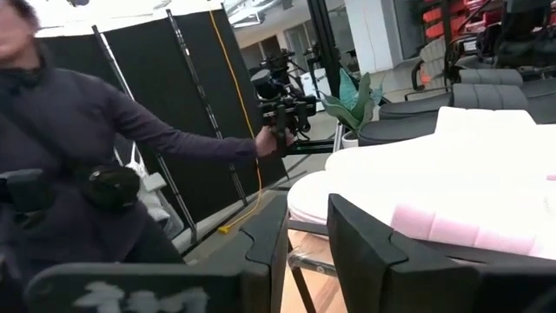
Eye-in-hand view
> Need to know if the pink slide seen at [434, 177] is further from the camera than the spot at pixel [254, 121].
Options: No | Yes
No
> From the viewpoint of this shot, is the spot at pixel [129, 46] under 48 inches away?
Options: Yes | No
No
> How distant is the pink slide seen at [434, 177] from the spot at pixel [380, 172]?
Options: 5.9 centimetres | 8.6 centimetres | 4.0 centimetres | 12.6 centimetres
5.9 centimetres
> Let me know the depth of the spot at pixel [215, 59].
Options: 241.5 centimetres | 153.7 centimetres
241.5 centimetres
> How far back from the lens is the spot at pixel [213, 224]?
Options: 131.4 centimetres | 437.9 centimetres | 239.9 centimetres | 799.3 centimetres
239.9 centimetres
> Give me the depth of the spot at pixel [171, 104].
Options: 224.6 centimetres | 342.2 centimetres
224.6 centimetres
